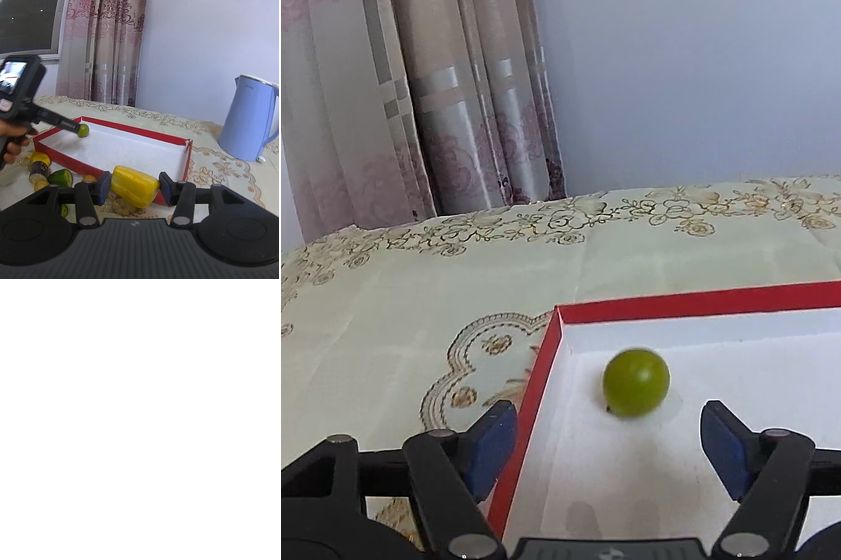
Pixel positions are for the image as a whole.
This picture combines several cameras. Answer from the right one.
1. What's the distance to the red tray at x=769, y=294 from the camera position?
267 mm
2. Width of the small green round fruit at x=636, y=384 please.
34 mm
